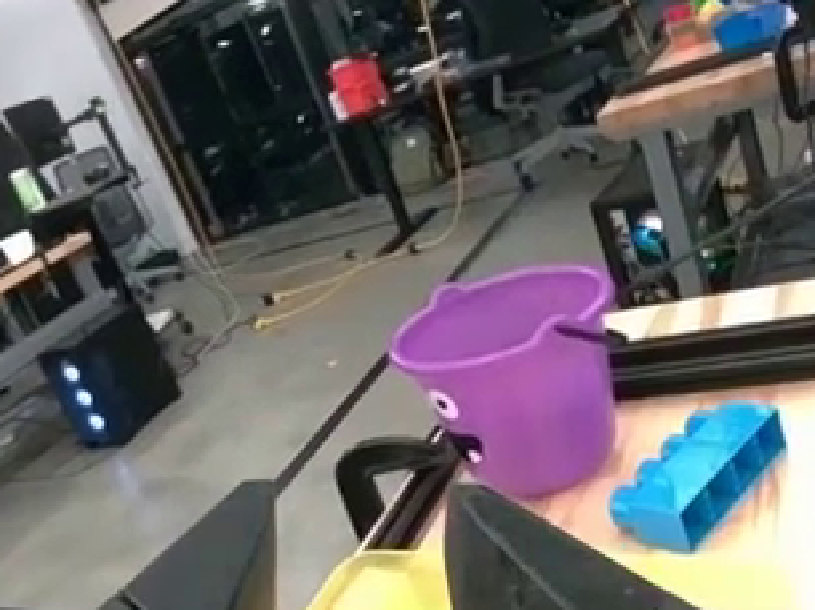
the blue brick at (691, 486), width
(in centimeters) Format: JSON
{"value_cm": 6.0}
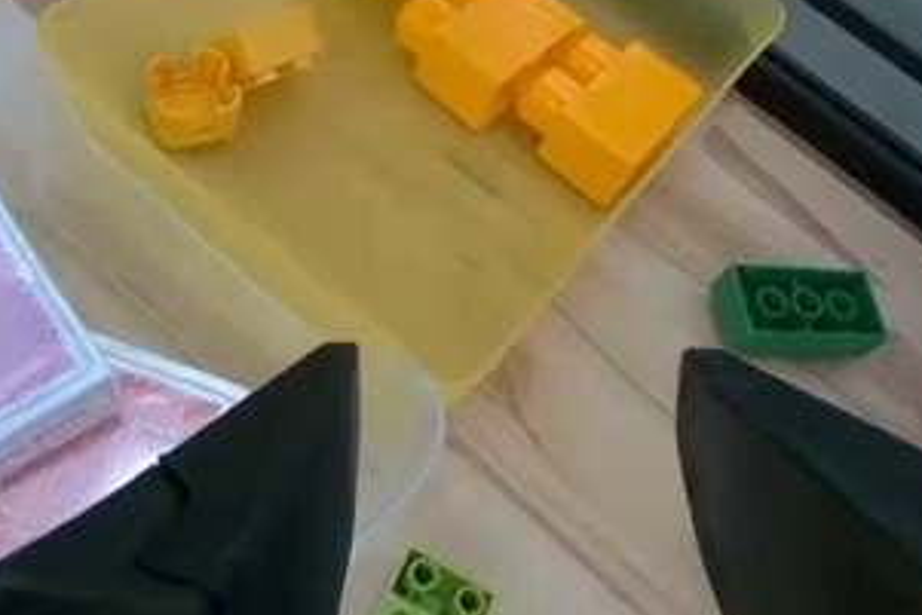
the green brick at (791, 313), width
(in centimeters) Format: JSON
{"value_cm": 3.7}
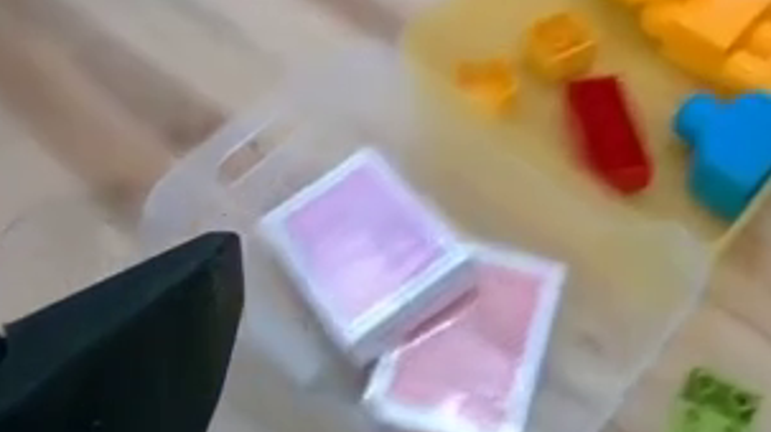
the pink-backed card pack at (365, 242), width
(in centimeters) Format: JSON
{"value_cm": 6.7}
